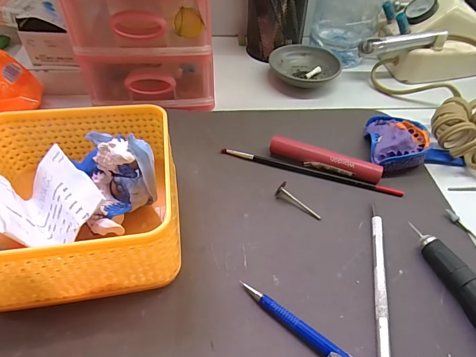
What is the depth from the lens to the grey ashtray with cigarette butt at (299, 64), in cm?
43.2
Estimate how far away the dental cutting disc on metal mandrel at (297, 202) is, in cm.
29.2
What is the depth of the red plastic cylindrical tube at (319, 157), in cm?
32.1
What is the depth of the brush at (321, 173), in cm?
32.1
